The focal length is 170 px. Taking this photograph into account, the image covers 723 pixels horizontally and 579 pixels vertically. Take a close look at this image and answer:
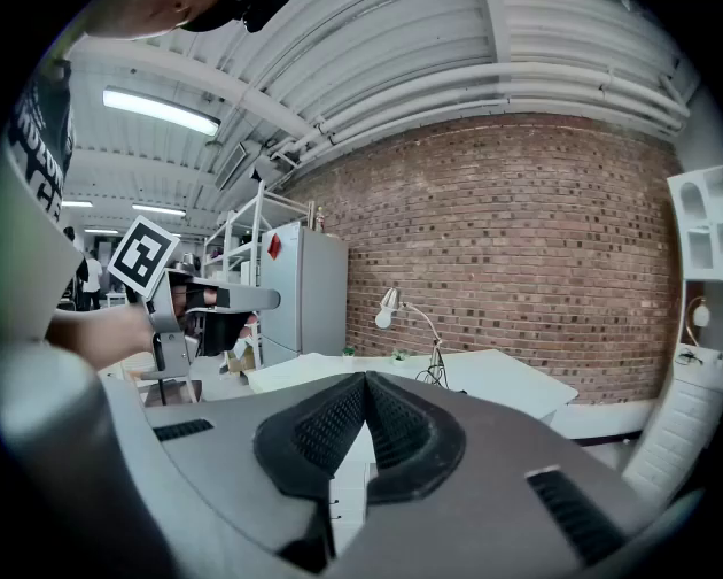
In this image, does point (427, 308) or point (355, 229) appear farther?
point (355, 229)

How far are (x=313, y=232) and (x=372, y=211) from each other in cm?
60.6

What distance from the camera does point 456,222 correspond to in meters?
1.10

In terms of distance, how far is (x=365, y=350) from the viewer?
1.54 metres

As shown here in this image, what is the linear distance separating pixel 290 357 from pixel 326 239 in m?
0.91

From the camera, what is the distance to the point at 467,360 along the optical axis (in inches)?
33.41

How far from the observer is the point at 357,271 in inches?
62.18

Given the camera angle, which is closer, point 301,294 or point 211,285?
point 211,285

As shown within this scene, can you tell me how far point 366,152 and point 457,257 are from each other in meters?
1.41

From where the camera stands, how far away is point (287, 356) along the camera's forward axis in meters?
1.16

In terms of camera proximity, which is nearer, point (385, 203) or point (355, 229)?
point (385, 203)

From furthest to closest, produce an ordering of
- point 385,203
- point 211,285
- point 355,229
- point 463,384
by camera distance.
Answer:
point 355,229 → point 385,203 → point 463,384 → point 211,285

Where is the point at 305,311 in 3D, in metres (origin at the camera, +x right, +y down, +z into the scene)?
(-0.385, 0.155, 1.166)

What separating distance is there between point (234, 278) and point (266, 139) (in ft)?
6.25

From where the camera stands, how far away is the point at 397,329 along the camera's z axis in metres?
1.36

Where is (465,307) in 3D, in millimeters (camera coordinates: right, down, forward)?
(711, 124, 1079)

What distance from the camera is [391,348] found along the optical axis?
4.572ft

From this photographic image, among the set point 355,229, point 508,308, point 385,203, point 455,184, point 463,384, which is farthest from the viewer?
point 355,229

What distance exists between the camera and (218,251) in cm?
274.6

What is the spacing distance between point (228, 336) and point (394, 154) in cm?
180.9

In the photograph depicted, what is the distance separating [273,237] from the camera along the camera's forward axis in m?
1.20

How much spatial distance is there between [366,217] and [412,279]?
0.71m

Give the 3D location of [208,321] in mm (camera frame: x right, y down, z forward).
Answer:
(-185, 39, 169)
